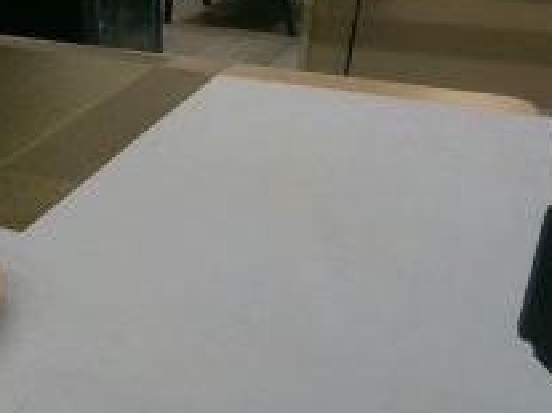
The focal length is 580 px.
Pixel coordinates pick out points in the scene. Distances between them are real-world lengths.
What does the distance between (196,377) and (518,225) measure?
0.579 ft

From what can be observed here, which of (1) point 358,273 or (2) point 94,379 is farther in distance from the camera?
(1) point 358,273

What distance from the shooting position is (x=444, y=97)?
49.9 centimetres

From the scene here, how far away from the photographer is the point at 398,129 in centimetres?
38.2

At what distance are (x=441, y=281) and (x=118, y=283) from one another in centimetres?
12.8

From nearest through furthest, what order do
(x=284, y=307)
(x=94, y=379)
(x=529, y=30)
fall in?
(x=94, y=379)
(x=284, y=307)
(x=529, y=30)

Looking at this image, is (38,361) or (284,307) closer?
(38,361)

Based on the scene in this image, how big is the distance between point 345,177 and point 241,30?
334.1 centimetres

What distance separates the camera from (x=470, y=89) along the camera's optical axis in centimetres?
153.6

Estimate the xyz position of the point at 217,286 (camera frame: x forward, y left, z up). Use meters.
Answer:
(0.226, 0.023, -0.031)

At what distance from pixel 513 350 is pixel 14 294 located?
0.594 ft

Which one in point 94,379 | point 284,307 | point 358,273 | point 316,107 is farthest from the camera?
point 316,107

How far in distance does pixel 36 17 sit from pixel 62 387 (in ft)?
4.98

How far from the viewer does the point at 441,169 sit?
0.33m

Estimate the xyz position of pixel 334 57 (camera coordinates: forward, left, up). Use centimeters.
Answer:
(157.2, -14.6, 38.8)

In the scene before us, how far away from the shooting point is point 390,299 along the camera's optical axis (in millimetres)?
227

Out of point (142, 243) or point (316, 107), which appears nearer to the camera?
point (142, 243)

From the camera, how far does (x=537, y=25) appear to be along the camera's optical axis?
144.9 centimetres

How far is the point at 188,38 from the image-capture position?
3266 millimetres

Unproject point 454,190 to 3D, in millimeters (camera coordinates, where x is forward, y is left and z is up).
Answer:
(313, -90, 8)

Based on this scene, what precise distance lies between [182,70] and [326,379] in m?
0.34

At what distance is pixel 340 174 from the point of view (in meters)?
0.32

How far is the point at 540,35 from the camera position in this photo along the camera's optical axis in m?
1.46
